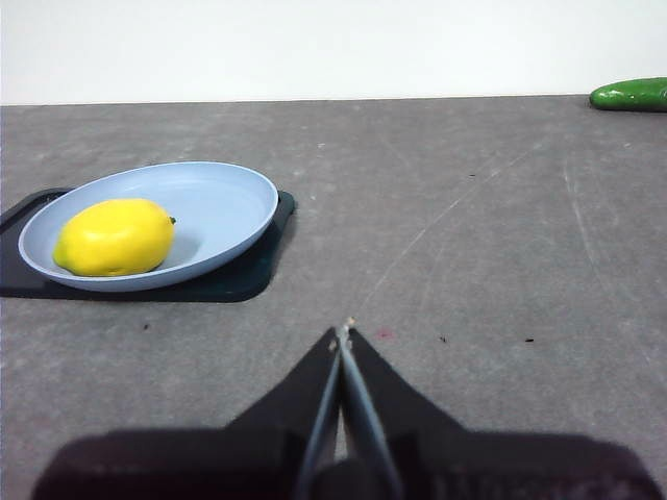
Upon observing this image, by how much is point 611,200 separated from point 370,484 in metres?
0.42

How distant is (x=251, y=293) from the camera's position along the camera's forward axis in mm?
334

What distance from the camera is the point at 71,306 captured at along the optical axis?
33.5 centimetres

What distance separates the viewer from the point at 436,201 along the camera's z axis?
1.447 feet

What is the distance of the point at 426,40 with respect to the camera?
0.68m

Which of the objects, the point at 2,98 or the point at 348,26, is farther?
the point at 2,98

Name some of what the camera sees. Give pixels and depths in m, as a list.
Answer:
- plate (220,208): 0.423 m
- green cucumber (631,94): 0.605 m
- lemon (113,238): 0.312 m

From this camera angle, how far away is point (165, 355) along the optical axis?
11.48 inches

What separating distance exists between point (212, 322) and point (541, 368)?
20.7cm

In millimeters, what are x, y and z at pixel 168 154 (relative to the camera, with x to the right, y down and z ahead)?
(-210, -114, 571)

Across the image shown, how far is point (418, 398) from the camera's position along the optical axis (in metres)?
0.09

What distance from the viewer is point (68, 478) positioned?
0.172 feet

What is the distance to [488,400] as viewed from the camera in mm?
253

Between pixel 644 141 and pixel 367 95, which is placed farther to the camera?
pixel 367 95

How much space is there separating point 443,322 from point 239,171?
0.810ft

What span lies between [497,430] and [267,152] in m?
0.42

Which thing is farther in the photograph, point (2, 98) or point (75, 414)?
point (2, 98)

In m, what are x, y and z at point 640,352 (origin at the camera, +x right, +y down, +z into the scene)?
(0.174, 0.061, 0.275)
